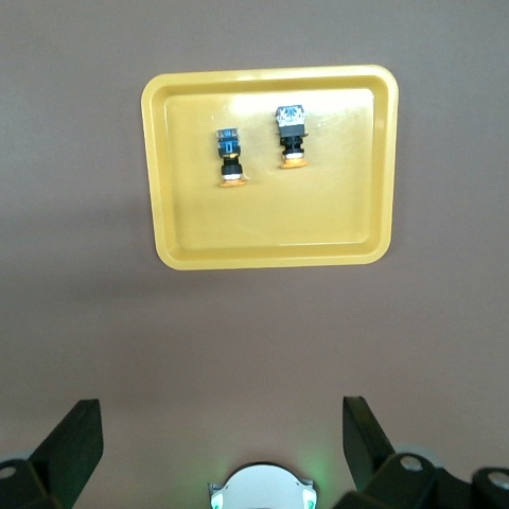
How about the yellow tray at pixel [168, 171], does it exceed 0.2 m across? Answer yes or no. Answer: yes
